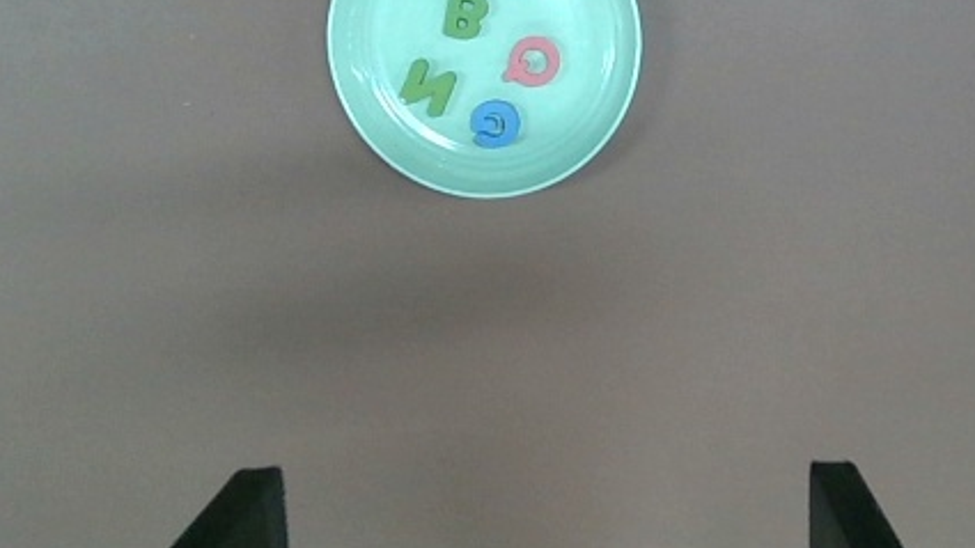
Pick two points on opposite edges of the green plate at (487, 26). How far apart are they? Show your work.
True size ~ 19.7 cm
Opposite edges: (329, 40), (641, 40)
Size in pixels = 641 - 329 = 312 px
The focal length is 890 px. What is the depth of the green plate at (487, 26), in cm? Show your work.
Depth = focal length * true size / size in pixels = 890 * 19.7 / 312 = 56.2 cm
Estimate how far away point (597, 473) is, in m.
0.640
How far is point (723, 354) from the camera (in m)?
0.624
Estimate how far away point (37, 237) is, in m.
0.607
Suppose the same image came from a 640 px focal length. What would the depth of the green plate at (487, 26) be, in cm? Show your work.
Depth = focal length * true size / size in pixels = 640 * 19.7 / 312 = 40.4 cm
